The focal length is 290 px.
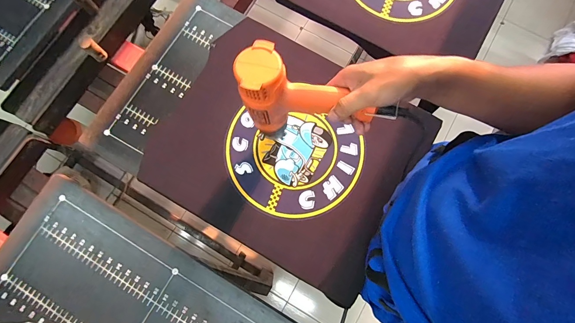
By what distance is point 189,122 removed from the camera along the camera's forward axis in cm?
58.0

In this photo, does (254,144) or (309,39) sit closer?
(254,144)

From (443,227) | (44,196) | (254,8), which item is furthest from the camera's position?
(254,8)

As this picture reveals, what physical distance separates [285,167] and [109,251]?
353mm

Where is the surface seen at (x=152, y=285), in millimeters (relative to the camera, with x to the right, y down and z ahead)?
(-238, 218, 518)

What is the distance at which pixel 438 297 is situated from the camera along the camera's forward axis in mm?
301

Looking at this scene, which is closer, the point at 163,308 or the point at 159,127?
the point at 163,308

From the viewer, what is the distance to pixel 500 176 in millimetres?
286

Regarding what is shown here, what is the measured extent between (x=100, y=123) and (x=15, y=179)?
22.9cm

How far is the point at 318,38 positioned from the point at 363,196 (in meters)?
0.363

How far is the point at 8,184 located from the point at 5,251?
0.136 metres

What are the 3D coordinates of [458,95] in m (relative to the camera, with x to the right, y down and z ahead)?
(0.205, -0.080, 0.350)

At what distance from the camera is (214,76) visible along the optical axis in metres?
0.600

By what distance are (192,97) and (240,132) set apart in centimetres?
12.3

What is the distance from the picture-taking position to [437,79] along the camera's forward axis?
33.0 cm

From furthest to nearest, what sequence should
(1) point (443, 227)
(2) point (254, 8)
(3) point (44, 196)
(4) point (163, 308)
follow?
(2) point (254, 8) > (3) point (44, 196) > (4) point (163, 308) > (1) point (443, 227)

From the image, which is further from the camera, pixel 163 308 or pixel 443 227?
pixel 163 308

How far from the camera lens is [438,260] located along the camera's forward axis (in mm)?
318

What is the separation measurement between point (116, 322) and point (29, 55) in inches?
22.93

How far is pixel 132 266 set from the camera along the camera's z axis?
52.5 cm

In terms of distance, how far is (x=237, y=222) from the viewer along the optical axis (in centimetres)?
53.6

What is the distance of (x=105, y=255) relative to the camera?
1.732 ft

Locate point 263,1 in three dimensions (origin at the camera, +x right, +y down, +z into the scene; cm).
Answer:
(-5.5, -36.0, 65.1)
